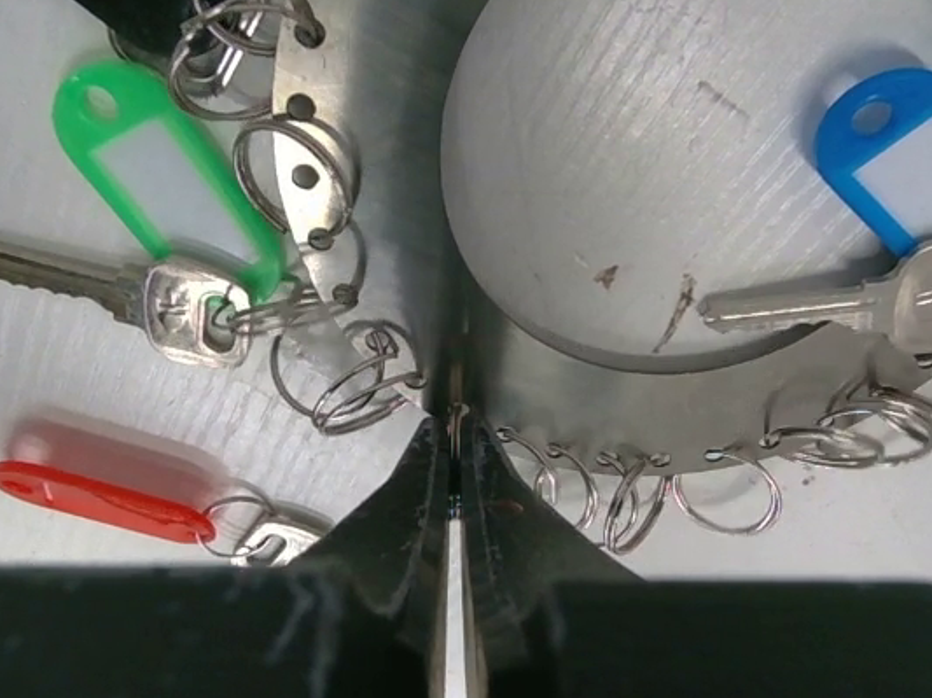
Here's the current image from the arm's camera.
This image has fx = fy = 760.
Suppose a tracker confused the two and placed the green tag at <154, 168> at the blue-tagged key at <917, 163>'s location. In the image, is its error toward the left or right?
right
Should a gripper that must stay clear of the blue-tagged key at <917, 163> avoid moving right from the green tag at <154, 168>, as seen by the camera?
yes
